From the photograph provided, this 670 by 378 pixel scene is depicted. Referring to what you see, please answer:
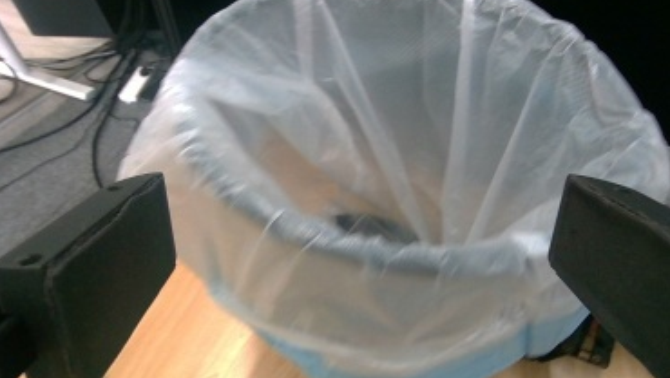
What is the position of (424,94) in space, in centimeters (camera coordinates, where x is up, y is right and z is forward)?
(7.5, 7.2, 31.5)

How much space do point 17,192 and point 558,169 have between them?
5.177 feet

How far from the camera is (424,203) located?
37.9 centimetres

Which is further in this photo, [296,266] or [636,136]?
[636,136]

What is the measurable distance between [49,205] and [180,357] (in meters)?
1.182

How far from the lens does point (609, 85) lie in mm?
207

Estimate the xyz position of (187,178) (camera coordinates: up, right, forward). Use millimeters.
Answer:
(4, -60, 159)

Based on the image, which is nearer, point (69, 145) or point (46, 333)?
point (46, 333)

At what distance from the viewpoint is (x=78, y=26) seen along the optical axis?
1.613m

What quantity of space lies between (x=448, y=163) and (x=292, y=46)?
0.148 m

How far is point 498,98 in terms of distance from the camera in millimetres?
270

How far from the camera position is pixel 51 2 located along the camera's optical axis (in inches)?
61.17

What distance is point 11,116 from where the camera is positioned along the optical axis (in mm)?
1529

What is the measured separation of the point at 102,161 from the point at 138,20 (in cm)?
65.4

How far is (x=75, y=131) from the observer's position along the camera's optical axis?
148.1 cm

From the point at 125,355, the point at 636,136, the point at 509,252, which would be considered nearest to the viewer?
the point at 509,252

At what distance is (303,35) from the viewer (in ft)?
0.904

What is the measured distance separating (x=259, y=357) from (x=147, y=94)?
153.5cm

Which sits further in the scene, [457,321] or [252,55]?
[252,55]

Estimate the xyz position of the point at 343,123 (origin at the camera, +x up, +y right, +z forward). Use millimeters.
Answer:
(52, 7, 317)

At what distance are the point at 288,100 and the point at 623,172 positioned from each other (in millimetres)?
195

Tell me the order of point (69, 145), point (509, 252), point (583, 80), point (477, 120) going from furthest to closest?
1. point (69, 145)
2. point (477, 120)
3. point (583, 80)
4. point (509, 252)

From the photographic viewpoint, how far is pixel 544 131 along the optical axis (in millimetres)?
248
